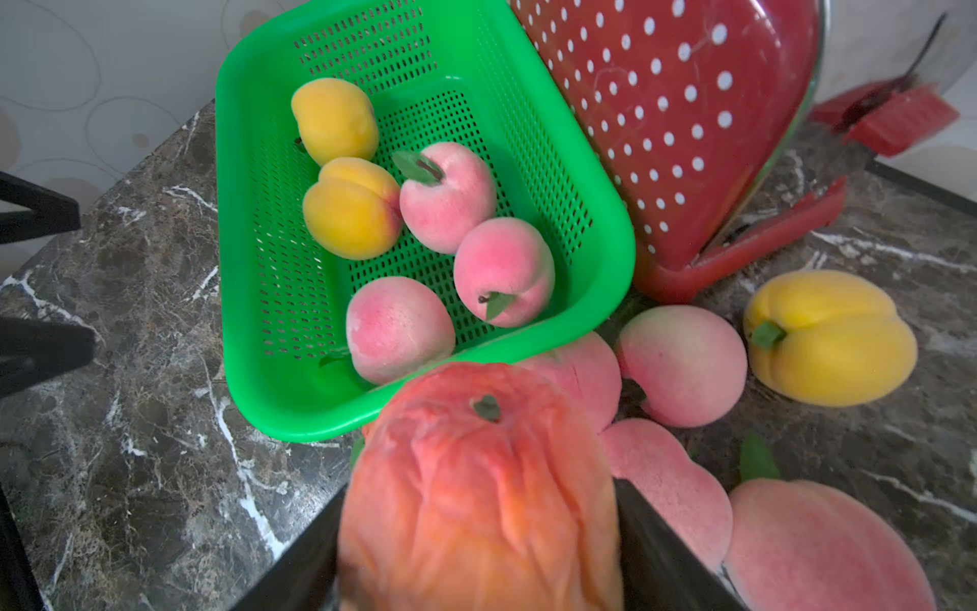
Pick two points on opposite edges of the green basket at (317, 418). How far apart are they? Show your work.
Actual size ≈ 26.2 cm
Opposite edges: (220, 260), (573, 116)
Size in pixels = √((573 - 220)² + (260 - 116)²) = 381 px
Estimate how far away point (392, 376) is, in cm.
23.3
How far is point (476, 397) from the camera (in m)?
0.082
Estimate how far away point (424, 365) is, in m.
0.235
